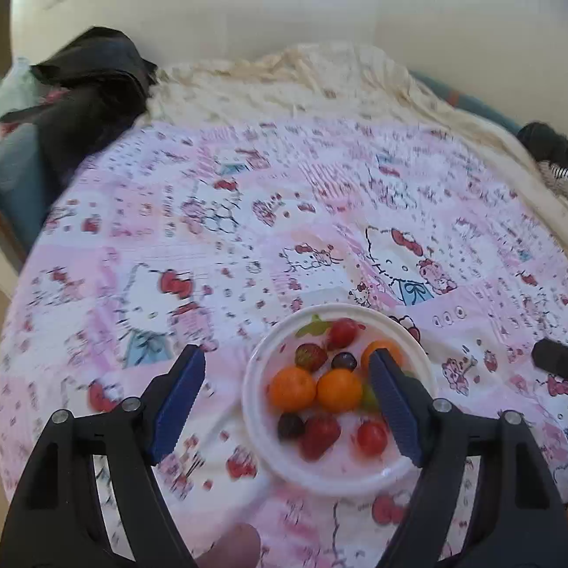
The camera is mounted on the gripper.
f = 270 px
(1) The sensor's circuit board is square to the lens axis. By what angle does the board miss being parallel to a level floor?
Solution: 37 degrees.
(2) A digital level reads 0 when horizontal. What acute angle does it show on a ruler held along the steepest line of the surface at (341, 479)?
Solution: 48 degrees.
